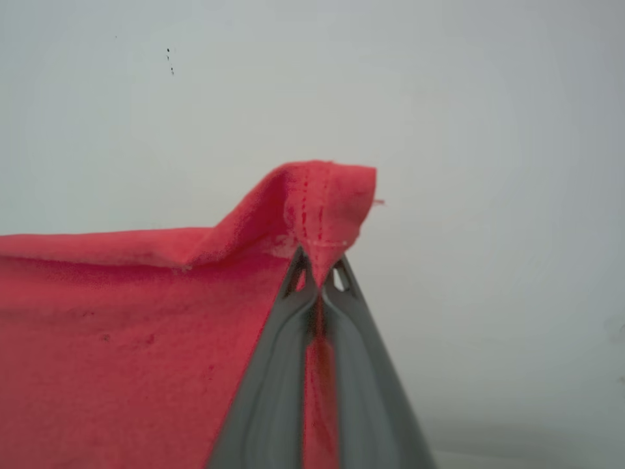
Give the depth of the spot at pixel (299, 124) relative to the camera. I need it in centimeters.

About 45.2 centimeters.

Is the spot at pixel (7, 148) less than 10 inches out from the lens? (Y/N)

N.

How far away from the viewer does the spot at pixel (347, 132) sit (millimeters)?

About 441 millimeters.

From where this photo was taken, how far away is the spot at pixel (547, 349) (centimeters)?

About 48.1 centimeters.

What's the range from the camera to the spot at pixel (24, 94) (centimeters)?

About 53.6 centimeters.

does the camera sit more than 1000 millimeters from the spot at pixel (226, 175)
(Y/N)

N.

